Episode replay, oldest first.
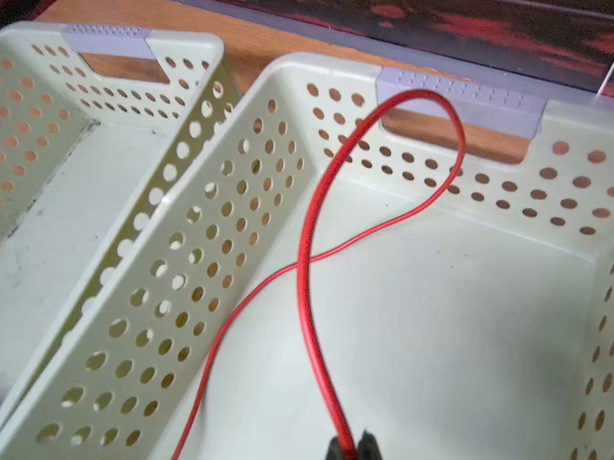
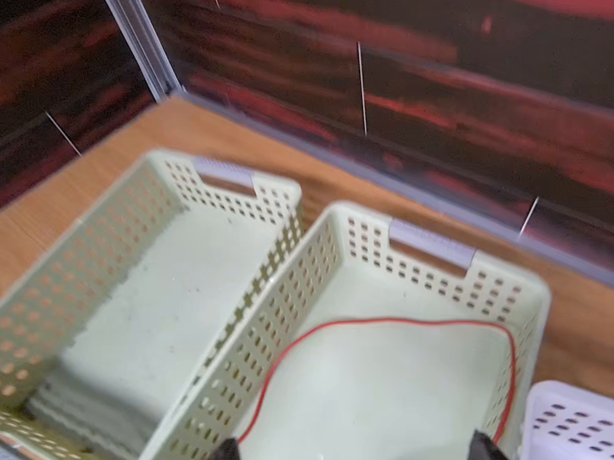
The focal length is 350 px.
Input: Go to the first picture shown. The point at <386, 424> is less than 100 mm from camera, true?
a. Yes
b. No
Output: b.
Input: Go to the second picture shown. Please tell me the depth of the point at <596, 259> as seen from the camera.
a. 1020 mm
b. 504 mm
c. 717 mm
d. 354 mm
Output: d.
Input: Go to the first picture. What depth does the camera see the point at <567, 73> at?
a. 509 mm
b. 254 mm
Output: b.
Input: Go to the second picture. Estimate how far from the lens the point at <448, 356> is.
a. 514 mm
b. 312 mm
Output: b.
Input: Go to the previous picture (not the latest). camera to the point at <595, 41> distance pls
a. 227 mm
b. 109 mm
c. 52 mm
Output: a.
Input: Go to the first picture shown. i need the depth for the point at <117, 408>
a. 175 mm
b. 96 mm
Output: a.
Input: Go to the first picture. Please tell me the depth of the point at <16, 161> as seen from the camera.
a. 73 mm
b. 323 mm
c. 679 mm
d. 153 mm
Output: b.
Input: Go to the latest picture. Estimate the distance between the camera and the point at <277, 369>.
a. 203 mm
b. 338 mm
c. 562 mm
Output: b.
